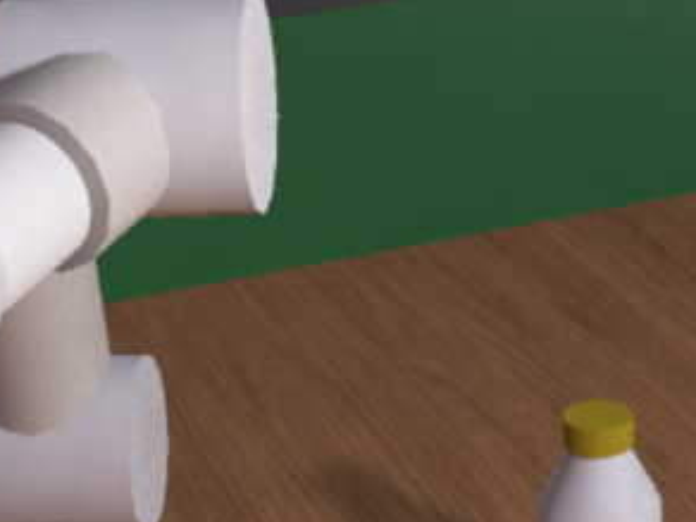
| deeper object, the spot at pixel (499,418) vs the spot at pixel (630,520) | The spot at pixel (499,418) |
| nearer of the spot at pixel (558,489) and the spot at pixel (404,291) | The spot at pixel (558,489) |
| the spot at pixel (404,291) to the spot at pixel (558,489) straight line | 50.3 centimeters |
